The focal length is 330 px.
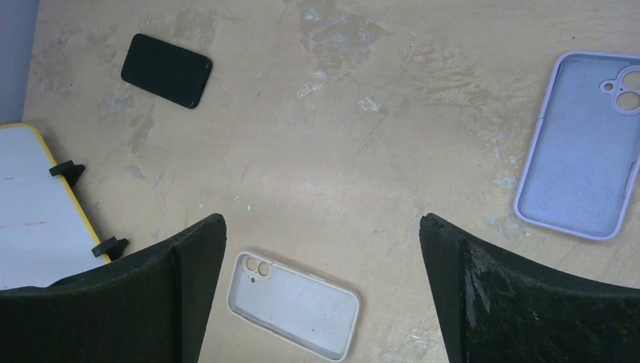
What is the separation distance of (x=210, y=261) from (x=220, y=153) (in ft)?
0.981

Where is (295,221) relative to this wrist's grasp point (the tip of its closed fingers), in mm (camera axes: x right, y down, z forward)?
(-33, 24, 216)

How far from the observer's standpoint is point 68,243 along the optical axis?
41.9 centimetres

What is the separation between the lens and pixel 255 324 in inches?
14.62

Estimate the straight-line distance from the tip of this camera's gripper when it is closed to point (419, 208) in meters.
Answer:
0.194

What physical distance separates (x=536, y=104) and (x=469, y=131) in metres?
0.061

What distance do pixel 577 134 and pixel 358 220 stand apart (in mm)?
207

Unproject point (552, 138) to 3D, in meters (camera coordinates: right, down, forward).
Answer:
(0.197, -0.043, 0.283)

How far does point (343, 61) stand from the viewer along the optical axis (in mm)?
359

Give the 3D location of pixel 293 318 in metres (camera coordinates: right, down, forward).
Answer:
(-0.035, 0.142, 0.357)

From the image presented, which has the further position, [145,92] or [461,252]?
[145,92]

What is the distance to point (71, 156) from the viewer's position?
0.508m

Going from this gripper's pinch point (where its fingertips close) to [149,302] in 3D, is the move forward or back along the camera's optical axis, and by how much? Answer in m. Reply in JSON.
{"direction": "back", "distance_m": 0.065}

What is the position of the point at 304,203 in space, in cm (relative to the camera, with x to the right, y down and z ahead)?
(-2.4, 1.8, 36.3)

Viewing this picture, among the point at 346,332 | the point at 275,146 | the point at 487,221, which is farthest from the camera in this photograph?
the point at 275,146

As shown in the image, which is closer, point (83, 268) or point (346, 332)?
point (346, 332)

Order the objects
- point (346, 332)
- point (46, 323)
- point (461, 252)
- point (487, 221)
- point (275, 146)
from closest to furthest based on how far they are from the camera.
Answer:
point (46, 323)
point (461, 252)
point (487, 221)
point (346, 332)
point (275, 146)

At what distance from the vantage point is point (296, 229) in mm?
364

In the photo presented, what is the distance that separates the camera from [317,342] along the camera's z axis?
34.6 cm

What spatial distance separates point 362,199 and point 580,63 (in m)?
0.226

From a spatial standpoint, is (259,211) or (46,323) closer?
(46,323)

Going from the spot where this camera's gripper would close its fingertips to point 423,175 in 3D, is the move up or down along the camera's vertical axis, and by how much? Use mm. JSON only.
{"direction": "up", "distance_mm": 27}

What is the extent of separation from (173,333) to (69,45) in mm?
634

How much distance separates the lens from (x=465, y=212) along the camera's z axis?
1.003 ft

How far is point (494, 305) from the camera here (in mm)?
84

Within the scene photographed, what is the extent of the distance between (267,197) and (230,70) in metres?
0.169

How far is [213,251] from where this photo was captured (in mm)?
133
